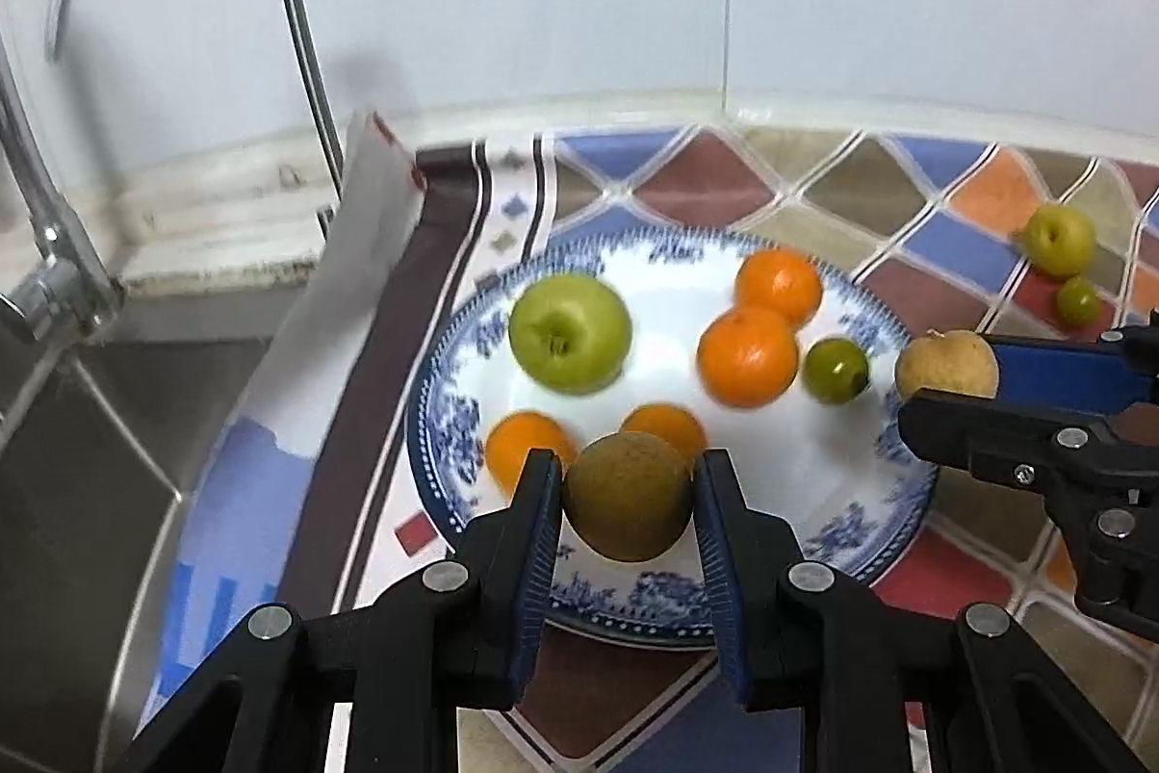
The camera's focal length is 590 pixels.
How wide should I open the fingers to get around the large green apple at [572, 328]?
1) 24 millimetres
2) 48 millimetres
2
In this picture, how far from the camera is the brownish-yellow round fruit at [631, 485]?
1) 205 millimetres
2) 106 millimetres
2
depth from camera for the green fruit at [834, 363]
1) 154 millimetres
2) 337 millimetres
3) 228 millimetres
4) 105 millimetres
3
